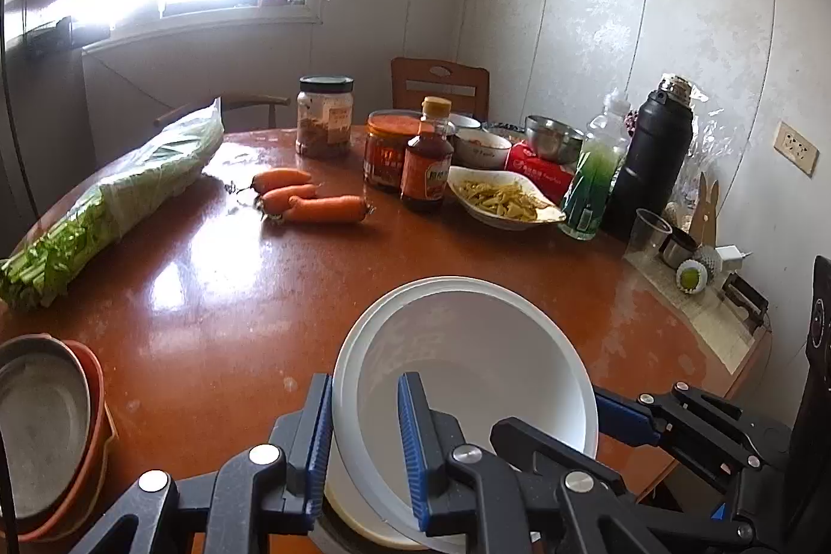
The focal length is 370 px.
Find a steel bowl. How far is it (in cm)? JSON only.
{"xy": [552, 140], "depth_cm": 51.6}
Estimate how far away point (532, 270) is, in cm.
41.5
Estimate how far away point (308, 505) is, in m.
0.068
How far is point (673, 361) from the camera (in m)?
0.315
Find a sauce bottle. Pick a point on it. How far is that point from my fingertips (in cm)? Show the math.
Where the fingertips would meet: pixel (369, 383), depth: about 13.1 cm
Sauce bottle: pixel (429, 154), depth: about 44.0 cm
Ahead = object depth - fingertip depth = 44.0 - 13.1 = 30.9 cm
Right of the fingertips: about 7.4 cm
Down from the fingertips: about -20.2 cm
Distance = sqrt(ahead^2 + right^2 + down^2) = sqrt(30.9^2 + 7.4^2 + (-20.2)^2) = 37.7 cm
